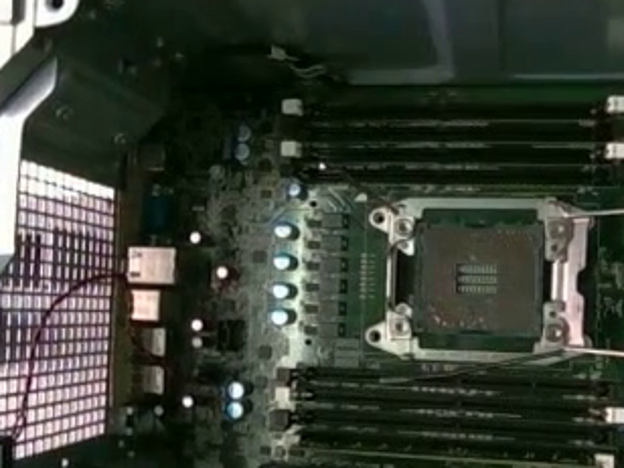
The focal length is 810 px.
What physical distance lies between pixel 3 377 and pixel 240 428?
0.132 metres

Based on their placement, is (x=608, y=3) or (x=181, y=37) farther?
(x=181, y=37)

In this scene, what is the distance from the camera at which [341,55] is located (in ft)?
1.099

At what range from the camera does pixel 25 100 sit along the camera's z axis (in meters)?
0.267

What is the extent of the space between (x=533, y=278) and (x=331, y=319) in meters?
0.092

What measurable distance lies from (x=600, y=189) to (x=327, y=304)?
0.131 metres

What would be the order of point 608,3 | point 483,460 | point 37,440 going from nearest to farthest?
point 608,3 → point 37,440 → point 483,460

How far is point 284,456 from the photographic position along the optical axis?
0.364 meters

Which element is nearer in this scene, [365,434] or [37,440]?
[37,440]

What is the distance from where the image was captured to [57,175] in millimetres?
306

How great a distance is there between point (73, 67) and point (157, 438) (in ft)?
0.585

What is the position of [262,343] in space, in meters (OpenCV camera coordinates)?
(-0.022, 0.051, 0.372)

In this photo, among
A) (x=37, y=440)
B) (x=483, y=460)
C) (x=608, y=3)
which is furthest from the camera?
(x=483, y=460)

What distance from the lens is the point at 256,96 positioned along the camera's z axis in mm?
379

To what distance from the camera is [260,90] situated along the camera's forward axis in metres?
0.377

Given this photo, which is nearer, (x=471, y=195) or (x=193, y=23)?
(x=193, y=23)

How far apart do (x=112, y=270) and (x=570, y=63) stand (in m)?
0.212

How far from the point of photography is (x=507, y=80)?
350 millimetres

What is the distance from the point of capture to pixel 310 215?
0.370m

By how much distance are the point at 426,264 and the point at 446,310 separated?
0.074 ft

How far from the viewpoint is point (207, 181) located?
0.385m

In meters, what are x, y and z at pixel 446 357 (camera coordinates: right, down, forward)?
(0.060, 0.055, 0.350)

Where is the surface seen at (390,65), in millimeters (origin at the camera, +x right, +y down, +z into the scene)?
(33, -71, 343)
